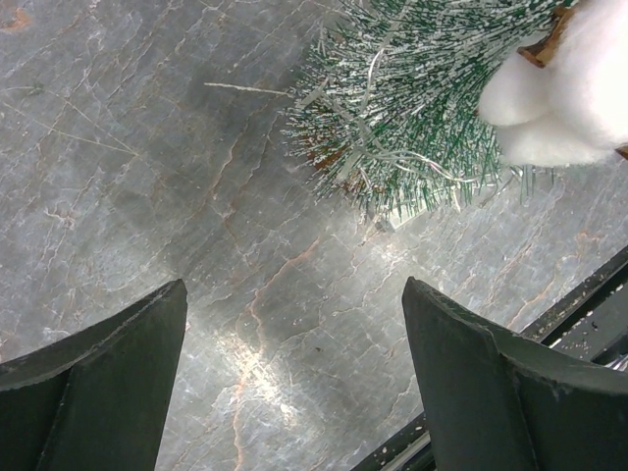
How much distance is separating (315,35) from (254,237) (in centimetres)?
16.9

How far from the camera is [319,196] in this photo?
34.8 centimetres

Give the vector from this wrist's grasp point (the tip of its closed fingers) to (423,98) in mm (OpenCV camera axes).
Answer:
(52, -76, 30)

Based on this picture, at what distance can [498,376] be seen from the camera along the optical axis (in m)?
0.080

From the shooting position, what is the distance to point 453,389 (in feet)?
0.338

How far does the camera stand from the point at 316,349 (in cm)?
35.4

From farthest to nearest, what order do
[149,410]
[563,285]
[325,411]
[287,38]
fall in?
[563,285]
[325,411]
[287,38]
[149,410]

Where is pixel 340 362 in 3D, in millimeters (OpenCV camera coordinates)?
(22, 108, 359)

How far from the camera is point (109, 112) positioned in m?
0.309

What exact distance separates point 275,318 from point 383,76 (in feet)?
0.717

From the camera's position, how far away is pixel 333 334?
0.357 meters

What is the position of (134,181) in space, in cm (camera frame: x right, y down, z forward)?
(-13.5, -4.1, 31.5)

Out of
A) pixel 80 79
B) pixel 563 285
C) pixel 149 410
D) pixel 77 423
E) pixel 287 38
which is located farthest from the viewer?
pixel 563 285

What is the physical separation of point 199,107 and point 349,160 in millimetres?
146

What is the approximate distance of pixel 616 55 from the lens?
8.7 centimetres

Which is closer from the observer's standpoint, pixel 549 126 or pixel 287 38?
pixel 549 126

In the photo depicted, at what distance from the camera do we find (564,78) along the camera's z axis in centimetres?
9.3

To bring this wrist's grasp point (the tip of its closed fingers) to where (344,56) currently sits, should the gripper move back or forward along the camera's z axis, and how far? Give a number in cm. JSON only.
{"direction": "forward", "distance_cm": 5.5}

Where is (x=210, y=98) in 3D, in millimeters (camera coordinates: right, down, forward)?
(-80, -105, 325)

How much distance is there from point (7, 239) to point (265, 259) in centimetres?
18.7

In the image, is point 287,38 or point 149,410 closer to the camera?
point 149,410

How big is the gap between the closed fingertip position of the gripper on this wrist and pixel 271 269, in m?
0.195

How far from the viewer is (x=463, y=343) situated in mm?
97

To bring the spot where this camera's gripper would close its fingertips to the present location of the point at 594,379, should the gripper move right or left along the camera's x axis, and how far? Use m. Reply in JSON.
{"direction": "right", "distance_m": 0.051}

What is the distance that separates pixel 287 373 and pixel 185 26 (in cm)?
28.3

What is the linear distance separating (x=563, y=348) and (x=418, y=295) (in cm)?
35.6

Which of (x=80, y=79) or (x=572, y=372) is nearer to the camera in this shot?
(x=572, y=372)
